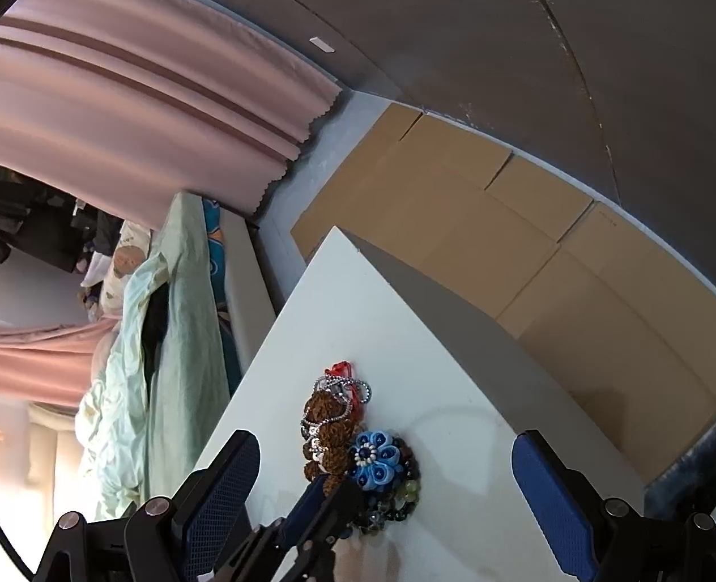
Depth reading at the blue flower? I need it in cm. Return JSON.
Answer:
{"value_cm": 19.2}
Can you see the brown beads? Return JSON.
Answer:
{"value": true}
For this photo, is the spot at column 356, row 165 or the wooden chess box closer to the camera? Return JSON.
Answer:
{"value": null}
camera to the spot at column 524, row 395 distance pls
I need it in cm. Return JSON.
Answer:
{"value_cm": 21.9}
